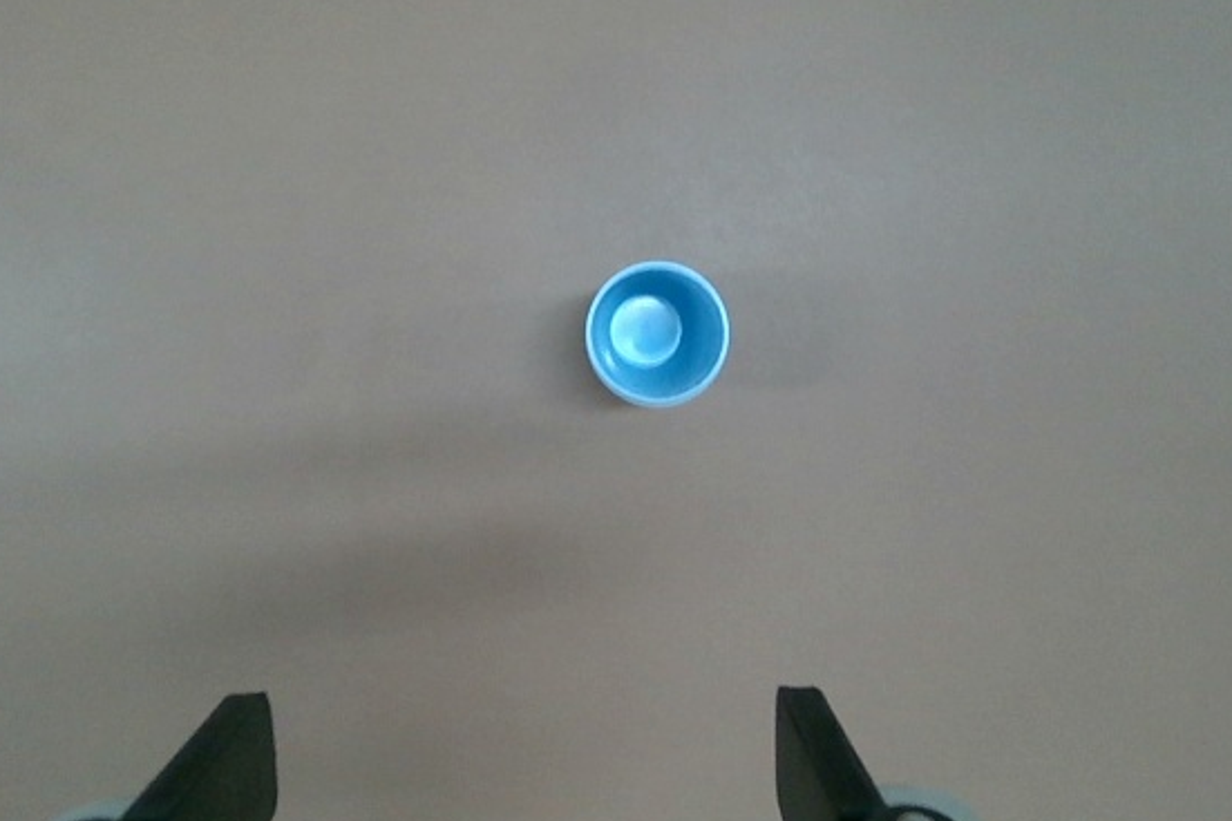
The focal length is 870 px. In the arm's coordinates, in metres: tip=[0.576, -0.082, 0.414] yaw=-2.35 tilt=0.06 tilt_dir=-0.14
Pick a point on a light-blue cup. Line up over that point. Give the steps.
Light-blue cup: pixel (658, 325)
Spot straight below the gripper: (582, 433)
Gap right in the image ≈ 0.052 m
Gap up in the image ≈ 0.071 m
Image right, in the arm's axes = (cos(yaw), sin(yaw)) = (cos(-2.35), sin(-2.35)) = (-0.703, -0.711)
Image up, in the arm's axes = (-sin(yaw), cos(yaw)) = (0.711, -0.703)
Move = gap right × image right + gap up × image up = 0.052 × (-0.703, -0.711) + 0.071 × (0.711, -0.703) = (0.014, -0.087) m
Goal = tip + move = (0.576, -0.082) + (0.014, -0.087) = (0.590, -0.169) m
Distance to move = √(0.014² + (-0.087)²) = 0.088 m
Already lined up (within 0.02 m)? 0.088 ≥ 0.02, so no
